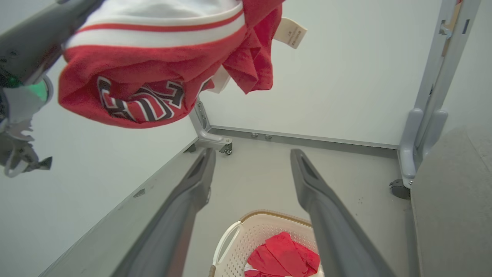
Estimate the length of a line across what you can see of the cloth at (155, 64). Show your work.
Physical span ≈ 16.9 cm
Opposite edges: (67, 64), (271, 64)
Span in the image = 271 - 67 = 204 px
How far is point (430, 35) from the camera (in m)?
0.519
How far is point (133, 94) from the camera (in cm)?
15.7
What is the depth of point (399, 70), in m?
0.604
